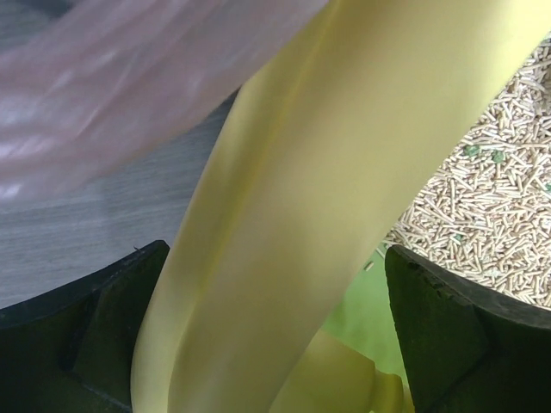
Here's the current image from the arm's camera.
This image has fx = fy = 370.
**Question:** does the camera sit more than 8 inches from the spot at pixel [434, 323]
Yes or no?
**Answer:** No.

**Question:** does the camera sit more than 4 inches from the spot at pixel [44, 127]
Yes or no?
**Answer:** Yes.

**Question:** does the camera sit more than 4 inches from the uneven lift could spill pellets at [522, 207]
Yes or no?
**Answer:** Yes.

